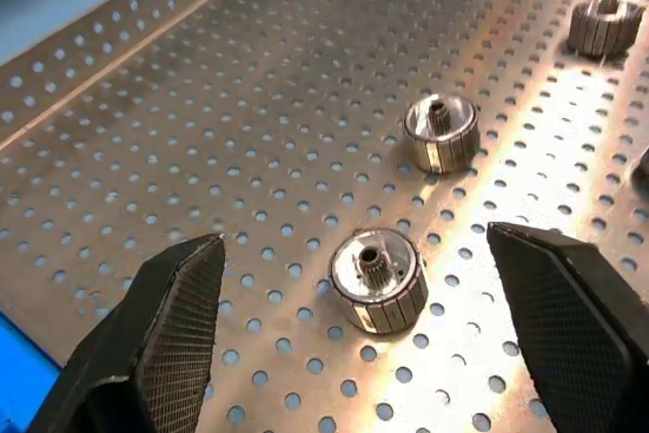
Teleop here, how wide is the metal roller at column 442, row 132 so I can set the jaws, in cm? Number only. 3.5
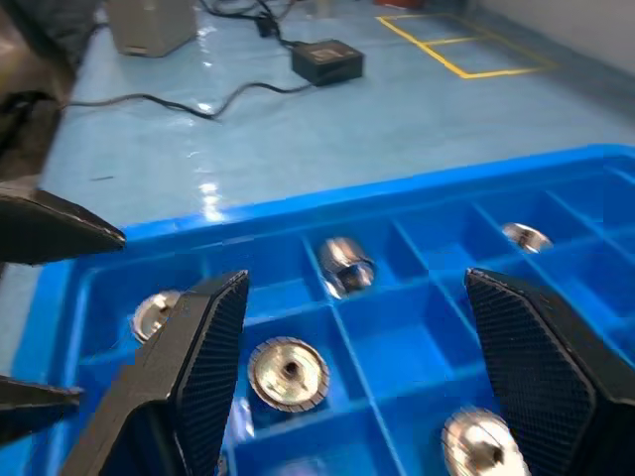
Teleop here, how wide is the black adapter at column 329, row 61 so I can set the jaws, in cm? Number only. 9.0
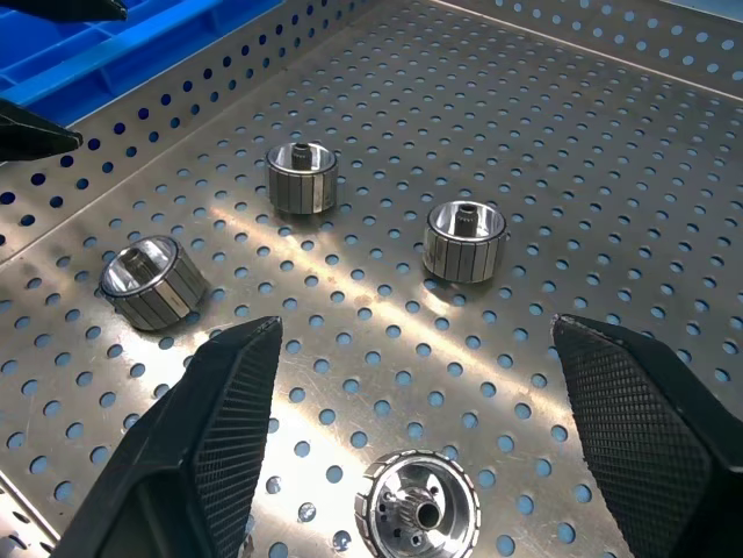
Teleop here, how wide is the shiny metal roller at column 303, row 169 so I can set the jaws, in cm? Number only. 3.6
